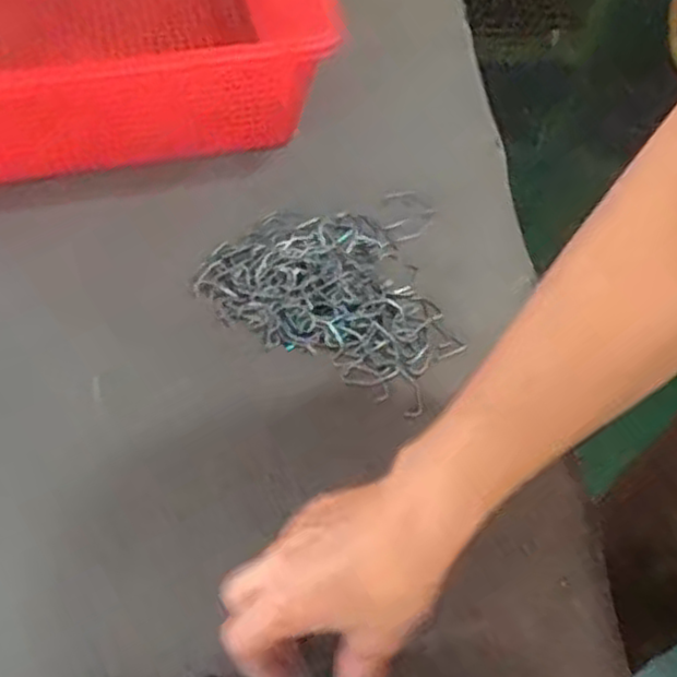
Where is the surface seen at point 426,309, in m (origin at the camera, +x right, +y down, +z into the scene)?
(0.062, -0.021, 0.557)

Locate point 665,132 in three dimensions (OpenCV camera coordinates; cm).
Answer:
(13.4, -8.4, 32.1)

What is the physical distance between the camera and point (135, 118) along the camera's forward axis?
22.48 inches

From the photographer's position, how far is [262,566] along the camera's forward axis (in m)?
0.374

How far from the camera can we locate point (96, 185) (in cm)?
61.5

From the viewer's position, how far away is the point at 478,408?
13.18 inches

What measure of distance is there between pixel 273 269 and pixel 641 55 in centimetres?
113.8

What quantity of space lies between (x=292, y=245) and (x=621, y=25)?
3.535 ft

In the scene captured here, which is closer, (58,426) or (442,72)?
(58,426)

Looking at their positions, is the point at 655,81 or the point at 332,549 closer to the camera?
the point at 332,549

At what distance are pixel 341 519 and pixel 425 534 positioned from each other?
0.044 meters

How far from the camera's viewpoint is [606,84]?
1.429 m

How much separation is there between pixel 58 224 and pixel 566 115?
3.613 ft

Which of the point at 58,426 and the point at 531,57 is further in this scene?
the point at 531,57

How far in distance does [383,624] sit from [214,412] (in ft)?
0.680

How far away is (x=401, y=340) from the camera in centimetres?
53.8

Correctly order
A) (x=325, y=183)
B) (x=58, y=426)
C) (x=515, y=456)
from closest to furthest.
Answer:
(x=515, y=456), (x=58, y=426), (x=325, y=183)

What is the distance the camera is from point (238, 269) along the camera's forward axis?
55.8 centimetres

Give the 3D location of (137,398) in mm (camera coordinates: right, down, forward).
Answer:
(-129, 38, 497)

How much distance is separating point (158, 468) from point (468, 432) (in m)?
0.231

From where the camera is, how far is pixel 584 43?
54.36 inches

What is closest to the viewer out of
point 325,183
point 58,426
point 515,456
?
point 515,456

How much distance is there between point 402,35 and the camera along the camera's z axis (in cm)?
85.2
